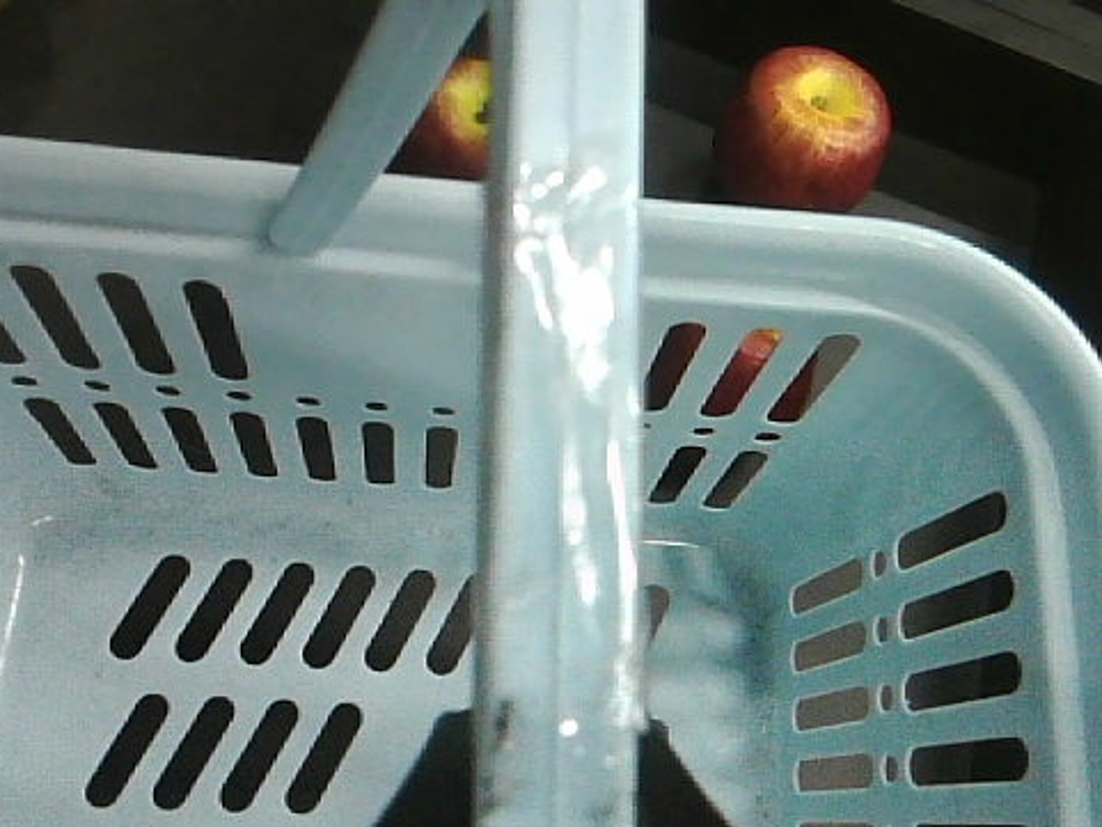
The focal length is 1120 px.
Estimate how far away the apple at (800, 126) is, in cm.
50.3
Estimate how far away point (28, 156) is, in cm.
20.6
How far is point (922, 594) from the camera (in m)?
0.262
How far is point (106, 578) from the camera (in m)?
0.326
